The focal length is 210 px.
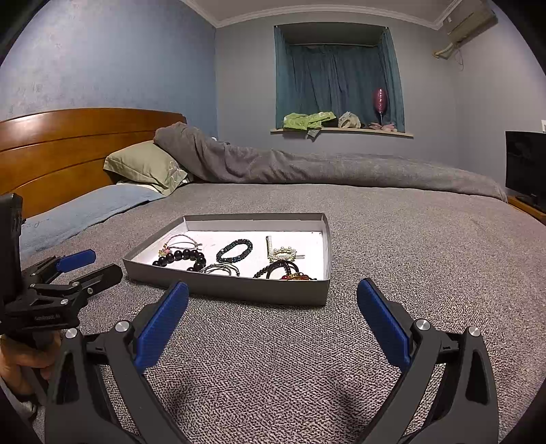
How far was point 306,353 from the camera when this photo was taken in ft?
0.471

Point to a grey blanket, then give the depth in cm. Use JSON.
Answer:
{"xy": [410, 256], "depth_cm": 25.3}

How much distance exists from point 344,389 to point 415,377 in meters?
0.099

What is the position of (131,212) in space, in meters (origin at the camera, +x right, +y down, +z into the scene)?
(-0.484, -0.042, 0.616)

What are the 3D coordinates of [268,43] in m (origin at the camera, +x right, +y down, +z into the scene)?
(-0.023, -2.122, 1.783)

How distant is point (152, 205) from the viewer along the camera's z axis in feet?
2.284

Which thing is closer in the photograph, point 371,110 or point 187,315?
point 187,315

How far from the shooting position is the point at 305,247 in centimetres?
32.1

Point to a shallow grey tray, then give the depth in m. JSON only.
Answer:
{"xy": [225, 287], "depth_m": 0.215}

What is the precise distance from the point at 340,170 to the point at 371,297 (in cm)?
78.8

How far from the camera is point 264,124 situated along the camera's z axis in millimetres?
2164

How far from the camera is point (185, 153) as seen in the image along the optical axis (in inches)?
38.57

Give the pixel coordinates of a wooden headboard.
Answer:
[68, 147]

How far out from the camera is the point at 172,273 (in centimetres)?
22.7

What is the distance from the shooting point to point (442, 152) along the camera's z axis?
5.539 ft

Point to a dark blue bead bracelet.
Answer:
(234, 250)

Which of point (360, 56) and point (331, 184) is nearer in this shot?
point (331, 184)

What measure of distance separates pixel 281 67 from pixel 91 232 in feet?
8.056

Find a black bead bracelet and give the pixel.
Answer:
[180, 256]

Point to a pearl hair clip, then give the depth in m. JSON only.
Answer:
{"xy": [283, 253], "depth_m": 0.312}

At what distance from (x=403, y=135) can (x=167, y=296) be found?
8.170 ft

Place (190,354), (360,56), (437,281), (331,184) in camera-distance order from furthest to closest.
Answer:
(360,56) > (331,184) > (437,281) > (190,354)

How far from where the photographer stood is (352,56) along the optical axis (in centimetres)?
202.8
